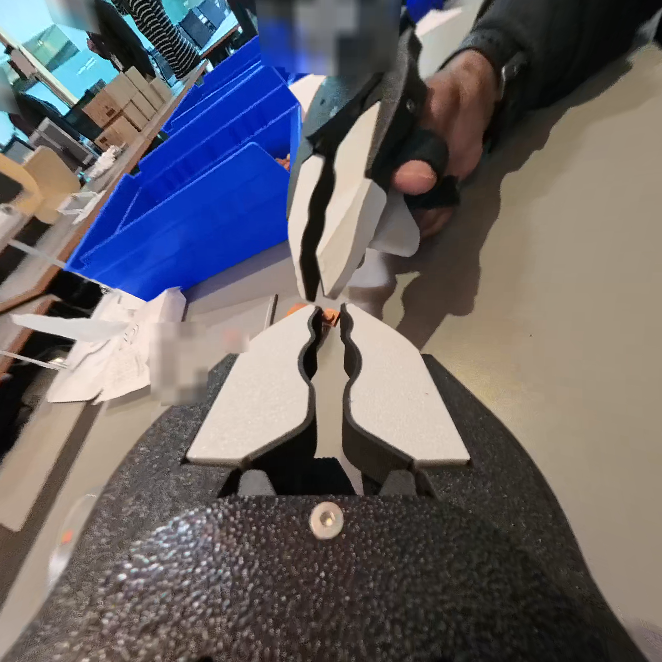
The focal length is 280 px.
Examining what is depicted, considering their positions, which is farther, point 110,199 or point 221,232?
point 110,199

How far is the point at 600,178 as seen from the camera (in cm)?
18.3

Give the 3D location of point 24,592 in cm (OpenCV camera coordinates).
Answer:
(-27.5, 23.5, 25.0)

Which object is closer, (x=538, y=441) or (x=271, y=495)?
(x=271, y=495)

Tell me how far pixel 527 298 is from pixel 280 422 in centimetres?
17.0

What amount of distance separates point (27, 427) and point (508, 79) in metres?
0.682

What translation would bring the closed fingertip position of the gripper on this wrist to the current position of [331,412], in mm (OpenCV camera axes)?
(1, 68, 50)

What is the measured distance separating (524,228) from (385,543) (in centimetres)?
21.9

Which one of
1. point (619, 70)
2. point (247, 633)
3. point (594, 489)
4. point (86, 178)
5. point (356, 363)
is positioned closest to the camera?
point (247, 633)

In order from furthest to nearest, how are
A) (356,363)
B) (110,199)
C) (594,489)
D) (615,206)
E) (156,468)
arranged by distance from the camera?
(110,199)
(615,206)
(594,489)
(356,363)
(156,468)

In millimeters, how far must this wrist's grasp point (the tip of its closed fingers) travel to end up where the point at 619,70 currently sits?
305

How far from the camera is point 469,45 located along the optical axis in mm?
184

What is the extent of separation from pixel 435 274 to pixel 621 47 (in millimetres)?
230

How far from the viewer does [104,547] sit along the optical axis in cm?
4.9

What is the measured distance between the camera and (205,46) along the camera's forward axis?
3.409 meters

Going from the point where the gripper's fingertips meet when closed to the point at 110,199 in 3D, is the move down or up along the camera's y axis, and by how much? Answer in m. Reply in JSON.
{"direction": "up", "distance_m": 0.175}

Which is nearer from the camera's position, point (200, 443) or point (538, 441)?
point (200, 443)

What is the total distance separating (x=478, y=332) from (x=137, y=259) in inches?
14.06

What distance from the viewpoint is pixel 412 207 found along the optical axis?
0.524 feet

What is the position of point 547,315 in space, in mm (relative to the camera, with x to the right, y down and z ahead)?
(124, -9, 159)

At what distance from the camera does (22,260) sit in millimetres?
1740

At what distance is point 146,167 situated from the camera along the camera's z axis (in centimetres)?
42.3

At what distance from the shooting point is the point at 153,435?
6.7 centimetres

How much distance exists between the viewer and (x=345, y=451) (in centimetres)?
7.6

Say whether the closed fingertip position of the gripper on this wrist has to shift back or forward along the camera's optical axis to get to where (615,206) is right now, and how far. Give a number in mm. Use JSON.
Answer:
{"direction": "forward", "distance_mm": 27}

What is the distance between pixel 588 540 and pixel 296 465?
130mm

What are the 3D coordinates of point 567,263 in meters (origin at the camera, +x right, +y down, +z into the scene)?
(0.143, -0.041, 0.168)
